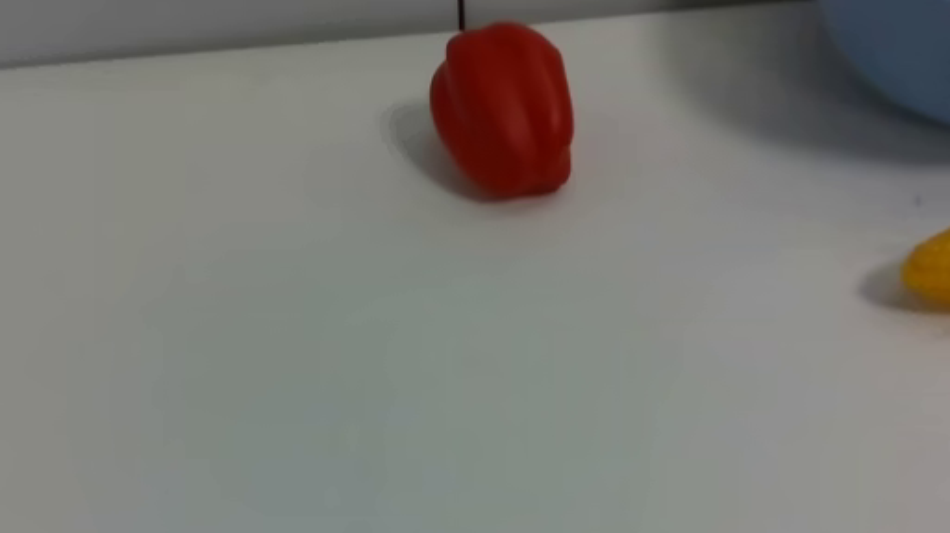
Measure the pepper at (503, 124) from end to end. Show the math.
True size ≈ 8.4 cm
Endpoints: (491, 25), (512, 196)
Size in the image = √((512 − 491)² + (196 − 25)²) = 172 px
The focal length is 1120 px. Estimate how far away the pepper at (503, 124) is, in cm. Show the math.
Depth = focal length × true size / size in the image = 1120 × 8.4 / 172 = 54.7 cm
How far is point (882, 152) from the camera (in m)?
0.57
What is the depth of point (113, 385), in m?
0.49
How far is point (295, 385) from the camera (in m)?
0.48
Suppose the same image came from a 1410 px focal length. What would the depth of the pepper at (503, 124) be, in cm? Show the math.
Depth = focal length × true size / size in the image = 1410 × 8.4 / 172 = 68.9 cm
